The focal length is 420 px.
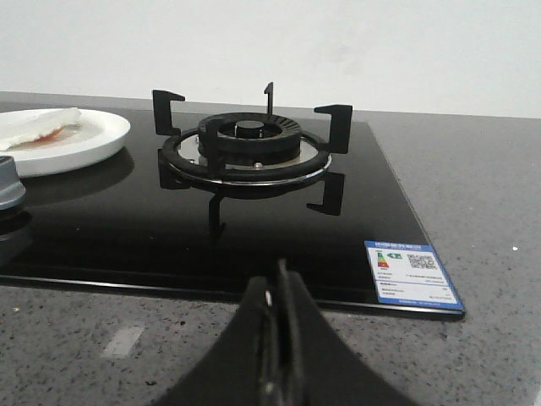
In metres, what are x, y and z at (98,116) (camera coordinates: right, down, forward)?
(-0.205, -0.093, 0.506)

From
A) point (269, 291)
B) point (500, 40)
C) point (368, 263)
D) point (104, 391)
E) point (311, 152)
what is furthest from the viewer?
point (500, 40)

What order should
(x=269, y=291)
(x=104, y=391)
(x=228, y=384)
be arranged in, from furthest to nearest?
1. (x=104, y=391)
2. (x=269, y=291)
3. (x=228, y=384)

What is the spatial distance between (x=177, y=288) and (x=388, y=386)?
197 millimetres

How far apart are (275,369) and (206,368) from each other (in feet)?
0.061

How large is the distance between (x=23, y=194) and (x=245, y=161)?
0.187m

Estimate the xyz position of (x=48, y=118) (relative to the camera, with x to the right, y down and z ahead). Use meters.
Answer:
(-0.256, -0.087, 0.490)

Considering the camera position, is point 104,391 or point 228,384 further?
point 104,391

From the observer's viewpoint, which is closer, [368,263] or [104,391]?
[104,391]

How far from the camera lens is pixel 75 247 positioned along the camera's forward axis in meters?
0.281

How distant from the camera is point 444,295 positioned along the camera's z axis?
0.809ft

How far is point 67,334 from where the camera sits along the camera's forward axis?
21.5 centimetres

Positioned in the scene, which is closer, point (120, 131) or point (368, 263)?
point (368, 263)

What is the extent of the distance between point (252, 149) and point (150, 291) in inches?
7.66

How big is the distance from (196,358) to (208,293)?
0.148ft

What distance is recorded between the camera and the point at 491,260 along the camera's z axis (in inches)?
11.57

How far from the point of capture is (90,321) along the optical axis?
8.80 inches

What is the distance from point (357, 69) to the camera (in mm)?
677

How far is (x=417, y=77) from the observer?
0.674 meters

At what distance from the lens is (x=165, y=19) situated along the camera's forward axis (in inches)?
26.31

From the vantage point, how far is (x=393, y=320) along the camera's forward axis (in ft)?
0.764

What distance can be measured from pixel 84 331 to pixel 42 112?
380 millimetres

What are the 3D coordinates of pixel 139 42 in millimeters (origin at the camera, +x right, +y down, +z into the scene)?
(-211, -247, 688)
